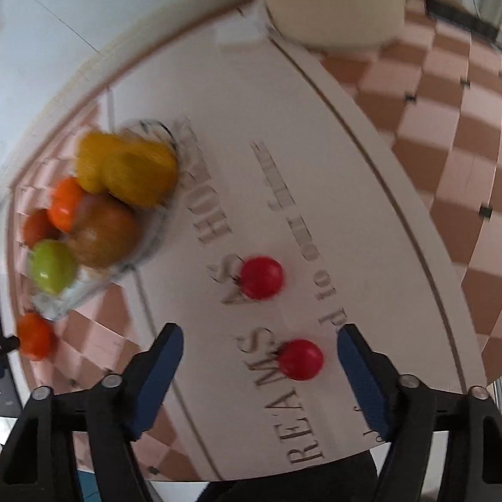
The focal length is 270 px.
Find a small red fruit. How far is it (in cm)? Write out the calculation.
Position in the image: (301, 364)
Opposite edges: (276, 359), (324, 359)
Size in pixels = 324 - 276 = 48 px
Real size ≈ 3.1 cm
Depth = focal length · real size / size in pixels = 270 · 3.1 / 48 = 17.4 cm
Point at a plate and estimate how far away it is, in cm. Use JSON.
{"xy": [88, 289], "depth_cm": 22.6}
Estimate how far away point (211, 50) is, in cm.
24.8
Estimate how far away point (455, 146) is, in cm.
16.5
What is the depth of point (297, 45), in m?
0.217
